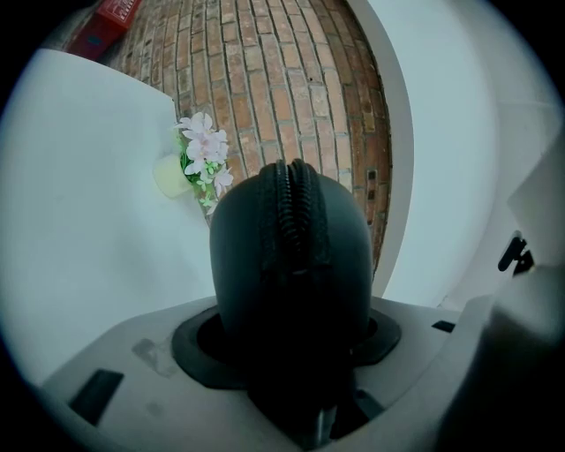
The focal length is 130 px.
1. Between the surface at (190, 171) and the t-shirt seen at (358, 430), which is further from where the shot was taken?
not in the image
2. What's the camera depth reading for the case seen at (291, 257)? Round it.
7 cm
